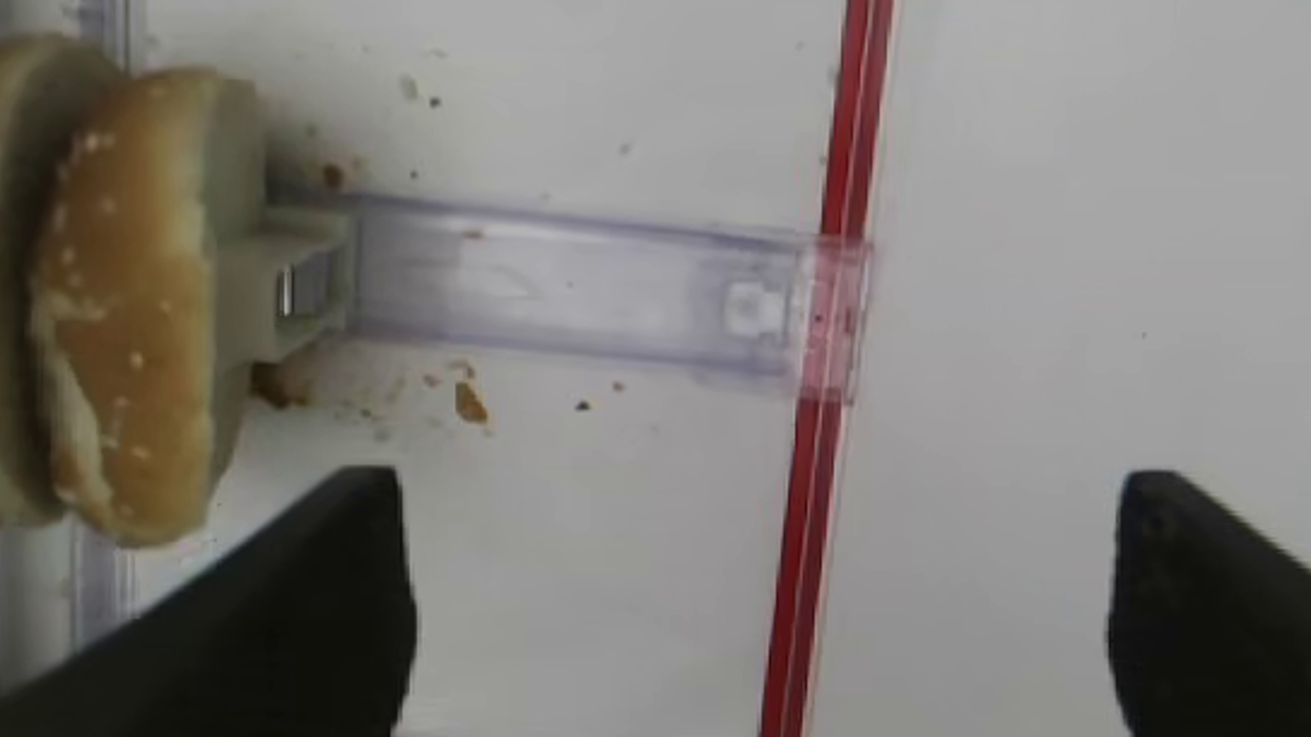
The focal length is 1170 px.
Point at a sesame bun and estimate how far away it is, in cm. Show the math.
Pixel: (160, 186)
Edge pixels: (120, 543), (162, 72)
Apparent size = √((162 − 120)² + (543 − 72)²) = 473 px
Actual size ≈ 7.8 cm
Distance from the camera = focal length × actual size / apparent size = 1170 × 7.8 / 473 = 19.3 cm
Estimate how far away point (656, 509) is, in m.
0.278
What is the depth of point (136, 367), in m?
0.184
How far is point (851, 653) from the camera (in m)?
0.284
